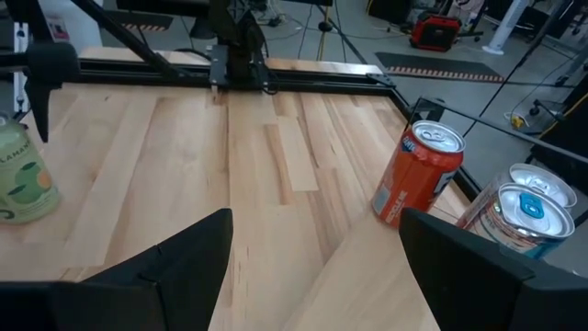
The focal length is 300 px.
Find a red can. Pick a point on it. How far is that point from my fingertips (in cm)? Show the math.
Where the fingertips would meet: pixel (320, 218), depth ≈ 10.9 cm
Red can: pixel (427, 157), depth ≈ 29.3 cm
Forward = object depth - fingertip depth = 29.3 - 10.9 = 18.4 cm
Right of the fingertips ≈ 12.3 cm
Down from the fingertips ≈ -2.9 cm
Total distance = √(forward² + right² + down²) = √(18.4² + 12.3² + (-2.9)²) = 22.3 cm
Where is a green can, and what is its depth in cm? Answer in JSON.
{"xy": [29, 194], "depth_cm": 33.7}
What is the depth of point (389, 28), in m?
4.252
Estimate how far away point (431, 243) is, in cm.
8.6
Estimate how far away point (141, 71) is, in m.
0.631
